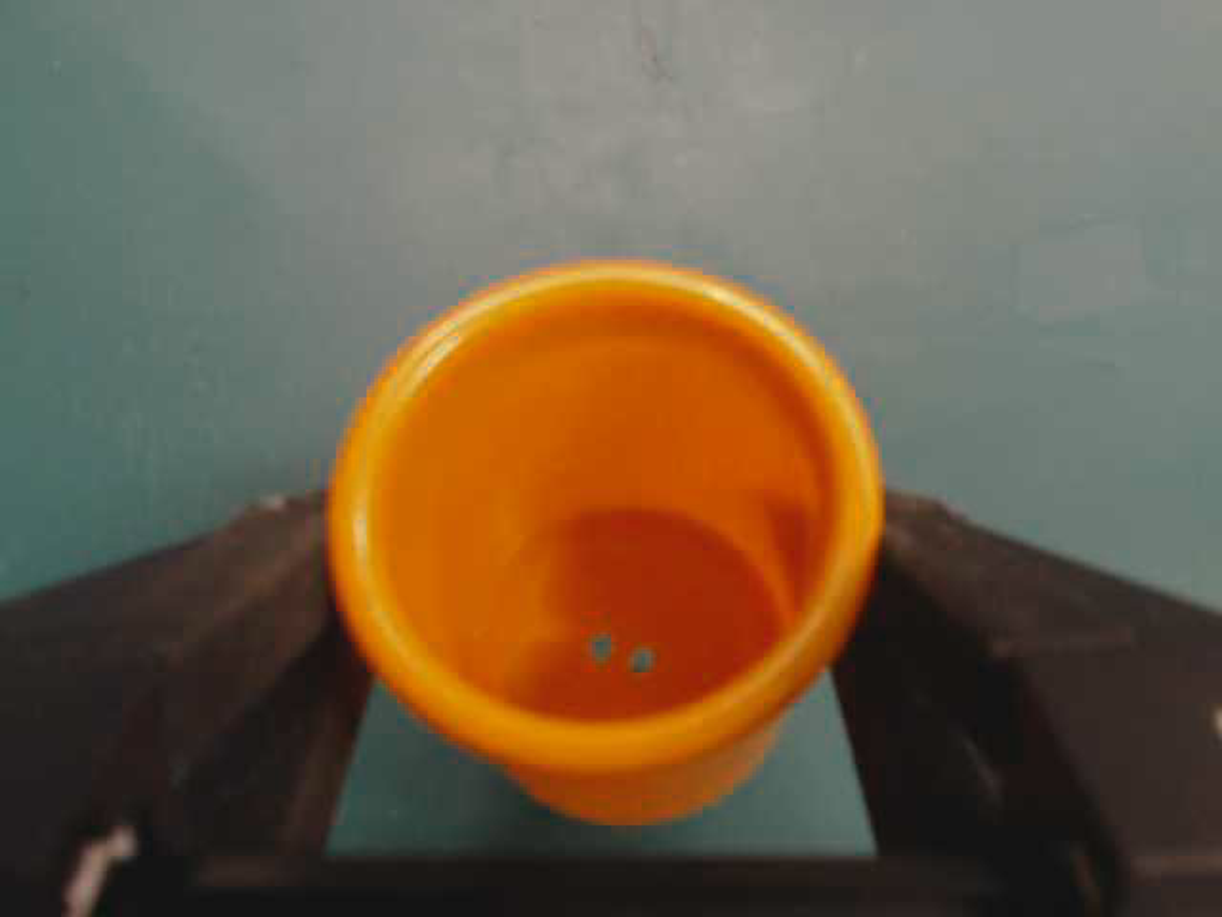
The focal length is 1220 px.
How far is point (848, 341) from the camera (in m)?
0.224
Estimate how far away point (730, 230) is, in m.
0.234
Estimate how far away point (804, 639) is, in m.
0.117
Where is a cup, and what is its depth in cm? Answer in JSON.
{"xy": [604, 511], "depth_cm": 16.3}
